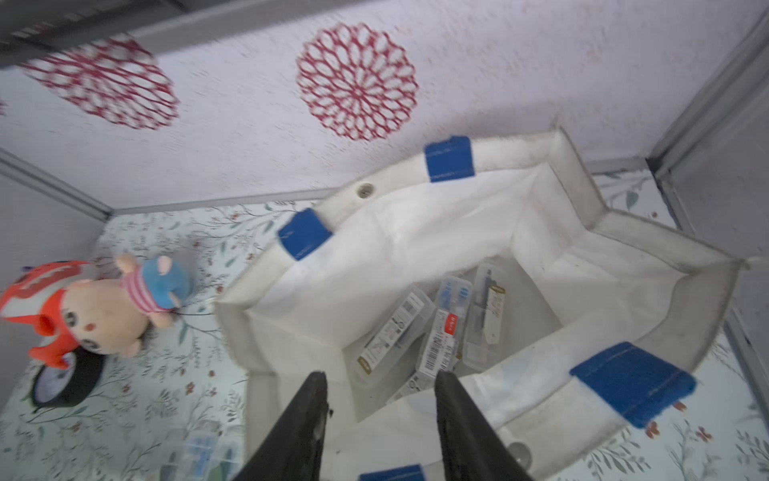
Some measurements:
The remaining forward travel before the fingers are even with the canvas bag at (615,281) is 112 mm.
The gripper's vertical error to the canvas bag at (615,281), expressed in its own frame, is 36 mm down.
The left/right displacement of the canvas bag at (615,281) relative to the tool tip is 182 mm right.
